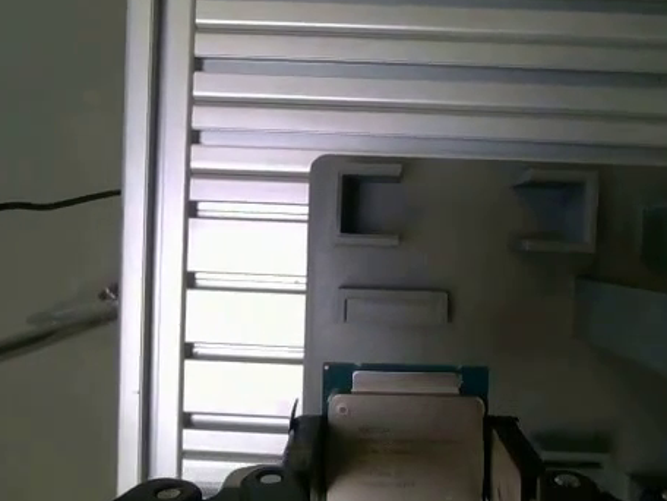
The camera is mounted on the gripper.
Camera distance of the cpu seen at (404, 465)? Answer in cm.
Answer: 15.4
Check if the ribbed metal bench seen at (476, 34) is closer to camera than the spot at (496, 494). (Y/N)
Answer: N
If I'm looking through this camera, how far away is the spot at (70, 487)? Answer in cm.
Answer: 119.0
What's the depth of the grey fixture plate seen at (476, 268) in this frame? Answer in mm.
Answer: 307
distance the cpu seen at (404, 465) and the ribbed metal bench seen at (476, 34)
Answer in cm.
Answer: 24.3
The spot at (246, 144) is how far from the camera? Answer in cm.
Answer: 32.2
